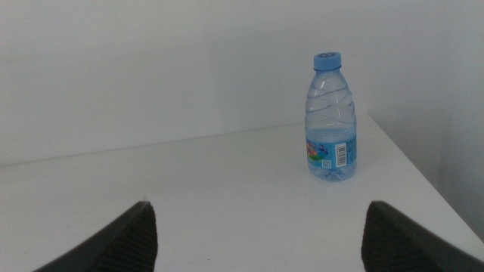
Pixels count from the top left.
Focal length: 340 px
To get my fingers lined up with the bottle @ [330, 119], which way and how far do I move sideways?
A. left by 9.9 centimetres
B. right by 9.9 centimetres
B. right by 9.9 centimetres
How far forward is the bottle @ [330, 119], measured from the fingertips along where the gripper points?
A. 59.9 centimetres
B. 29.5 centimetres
B. 29.5 centimetres
